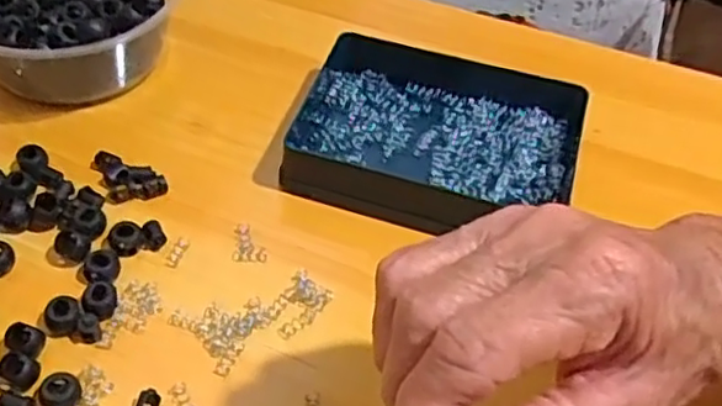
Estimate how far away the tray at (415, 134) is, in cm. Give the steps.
Edges: (293, 118), (573, 183)
Real size ≈ 15.9 cm
Apparent size = √((573 − 293)² + (183 − 118)²) = 287 px
Focal length ≈ 750 px
Depth = focal length × real size / apparent size = 750 × 15.9 / 287 = 41.6 cm
